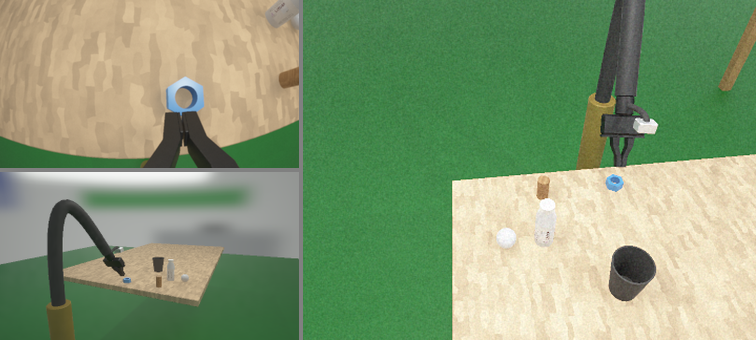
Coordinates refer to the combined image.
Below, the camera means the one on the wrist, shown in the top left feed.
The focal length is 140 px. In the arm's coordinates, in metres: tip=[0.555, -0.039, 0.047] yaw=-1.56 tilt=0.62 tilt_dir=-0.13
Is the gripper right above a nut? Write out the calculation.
Nut: at (194, 92)
Spot straight below the gripper: (172, 116)
Error right in the picture ≈ 0.024 m
Error up in the picture ≈ 0.026 m
Picture right, in the arm's axes = (cos(yaw), sin(yaw)) = (cos(-1.56), sin(-1.56)) = (0.011, -1.000)
Picture up, in the arm's axes = (-sin(yaw), cos(yaw)) = (1.000, 0.011)
Move = error right × picture right + error up × picture up = 0.024 × (0.011, -1.000) + 0.026 × (1.000, 0.011) = (0.026, -0.024) m
Target = tip + move = (0.555, -0.039) + (0.026, -0.024) = (0.581, -0.063) m
Distance to move = √(0.026² + (-0.024)²) = 0.035 m
Lined up (within 0.02 m)? 0.035 ≥ 0.02, so no
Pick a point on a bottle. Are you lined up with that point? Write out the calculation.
Bottle: at (290, 3)
Spot straight below the gripper: (172, 116)
Error right in the picture ≈ 0.199 m
Error up in the picture ≈ 0.154 m
Picture right, in the arm's axes = (cos(yaw), sin(yaw)) = (cos(-1.56), sin(-1.56)) = (0.011, -1.000)
Picture up, in the arm's axes = (-sin(yaw), cos(yaw)) = (1.000, 0.011)
Move = error right × picture right + error up × picture up = 0.199 × (0.011, -1.000) + 0.154 × (1.000, 0.011) = (0.156, -0.197) m
Target = tip + move = (0.555, -0.039) + (0.156, -0.197) = (0.711, -0.236) m
Distance to move = √(0.156² + (-0.197)²) = 0.251 m
Lined up (within 0.02 m)? 0.251 ≥ 0.02, so no
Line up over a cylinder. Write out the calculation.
Cylinder: at (295, 76)
Spot straight below the gripper: (172, 116)
Error right in the picture ≈ 0.186 m
Error up in the picture ≈ 0.037 m
Picture right, in the arm's axes = (cos(yaw), sin(yaw)) = (cos(-1.56), sin(-1.56)) = (0.011, -1.000)
Picture up, in the arm's axes = (-sin(yaw), cos(yaw)) = (1.000, 0.011)
Move = error right × picture right + error up × picture up = 0.186 × (0.011, -1.000) + 0.037 × (1.000, 0.011) = (0.039, -0.186) m
Target = tip + move = (0.555, -0.039) + (0.039, -0.186) = (0.594, -0.225) m
Distance to move = √(0.039² + (-0.186)²) = 0.190 m
Lined up to begin with (within 0.02 m)? 0.190 ≥ 0.02, so no
